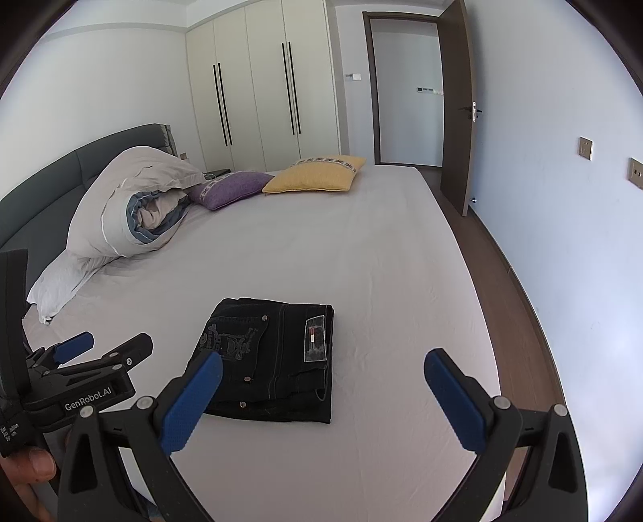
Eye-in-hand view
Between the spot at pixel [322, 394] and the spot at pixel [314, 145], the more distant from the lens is the spot at pixel [314, 145].
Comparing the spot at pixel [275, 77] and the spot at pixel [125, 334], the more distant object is the spot at pixel [275, 77].
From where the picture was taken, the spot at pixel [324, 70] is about 233 centimeters away.
